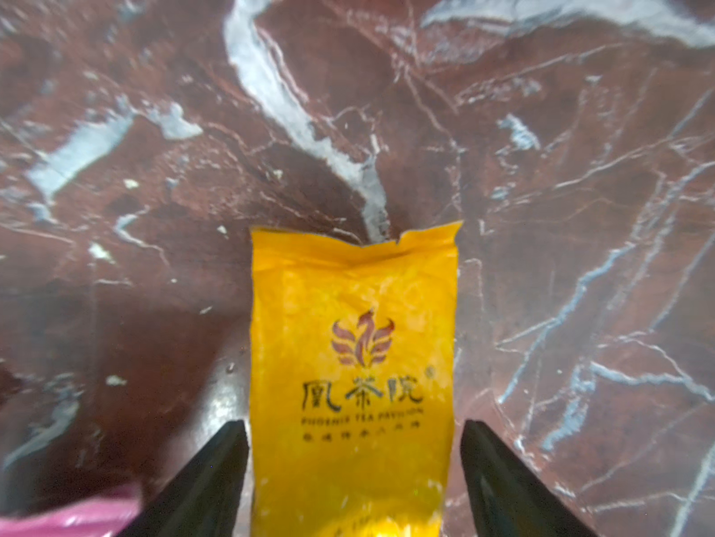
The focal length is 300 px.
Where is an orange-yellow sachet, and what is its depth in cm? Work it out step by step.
Pixel: (354, 354)
Edges: (252, 378), (452, 380)
Apparent size = sqrt((452 - 252)^2 + (380 - 378)^2) = 200 px
True size: about 5.1 cm
Depth = focal length * true size / apparent size = 300 * 5.1 / 200 = 7.7 cm
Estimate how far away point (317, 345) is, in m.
0.071
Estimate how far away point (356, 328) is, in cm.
7.4
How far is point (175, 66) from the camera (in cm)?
8.5
